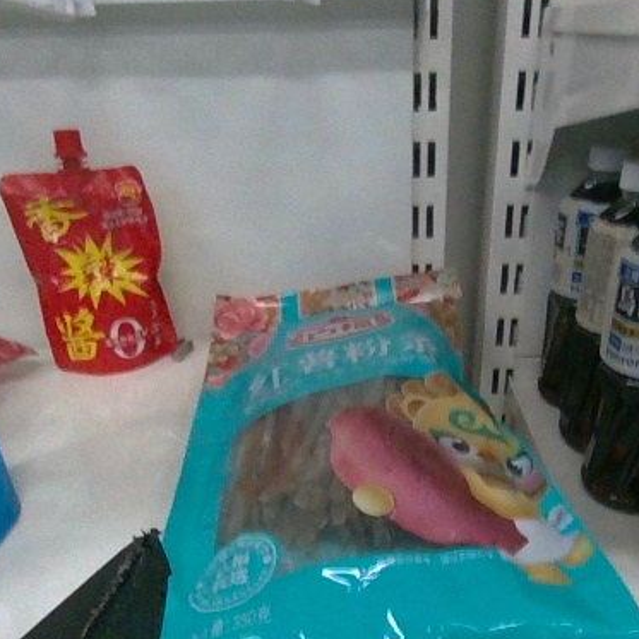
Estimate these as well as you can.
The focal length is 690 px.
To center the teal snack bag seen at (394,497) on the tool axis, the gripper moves 0.3 cm left and 12.6 cm down.
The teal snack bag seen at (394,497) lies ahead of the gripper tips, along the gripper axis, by 17.7 cm.
